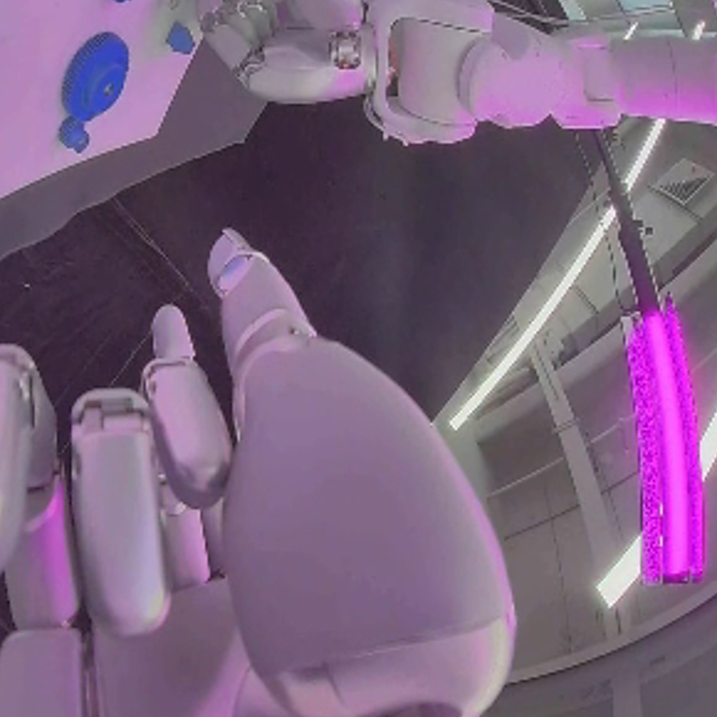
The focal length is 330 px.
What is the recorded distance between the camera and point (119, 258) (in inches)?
29.68

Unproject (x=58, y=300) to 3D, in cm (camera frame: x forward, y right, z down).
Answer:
(57.7, -71.0, -12.7)

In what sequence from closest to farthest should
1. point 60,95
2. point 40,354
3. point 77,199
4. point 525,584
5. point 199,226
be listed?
point 60,95, point 77,199, point 40,354, point 199,226, point 525,584

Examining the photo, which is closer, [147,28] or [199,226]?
[147,28]

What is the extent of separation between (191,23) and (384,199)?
90.8 centimetres

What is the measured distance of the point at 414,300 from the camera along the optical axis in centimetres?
124.0

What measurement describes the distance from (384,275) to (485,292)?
42.8 cm

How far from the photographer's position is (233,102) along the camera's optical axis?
0.489 meters

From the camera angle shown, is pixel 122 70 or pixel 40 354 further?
pixel 40 354

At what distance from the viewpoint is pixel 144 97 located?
25.5 cm

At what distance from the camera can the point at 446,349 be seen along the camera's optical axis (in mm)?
1338

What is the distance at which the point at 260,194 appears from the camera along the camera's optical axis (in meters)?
0.993

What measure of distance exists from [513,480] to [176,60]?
315.8 cm

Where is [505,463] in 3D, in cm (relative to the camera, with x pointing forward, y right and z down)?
(292.4, 136.9, 73.2)

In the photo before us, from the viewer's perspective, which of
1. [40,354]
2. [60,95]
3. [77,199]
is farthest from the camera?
[40,354]

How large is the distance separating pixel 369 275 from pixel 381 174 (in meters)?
0.281

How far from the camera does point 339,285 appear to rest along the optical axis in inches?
45.59

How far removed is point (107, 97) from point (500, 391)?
3.307m

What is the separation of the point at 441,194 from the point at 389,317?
15.77 inches

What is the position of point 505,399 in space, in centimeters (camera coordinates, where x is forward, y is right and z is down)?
(307.6, 140.1, 28.8)

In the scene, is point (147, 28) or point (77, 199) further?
point (77, 199)

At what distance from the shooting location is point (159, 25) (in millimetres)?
200

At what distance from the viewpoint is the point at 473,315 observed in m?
1.316
